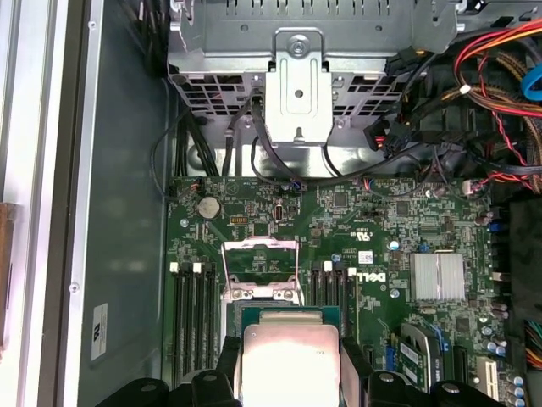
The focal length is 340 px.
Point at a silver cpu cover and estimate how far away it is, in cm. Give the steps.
Location: (437, 279)
Endpoints: (410, 277), (463, 276)
Span in pixels = √((463 − 410)² + (277 − 276)²) = 53 px
Real span ≈ 4.5 cm
Depth = focal length × real span ÷ span in pixels = 340 × 4.5 ÷ 53 = 28.9 cm
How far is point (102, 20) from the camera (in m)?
0.18
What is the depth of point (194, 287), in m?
0.31
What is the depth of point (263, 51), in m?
0.24
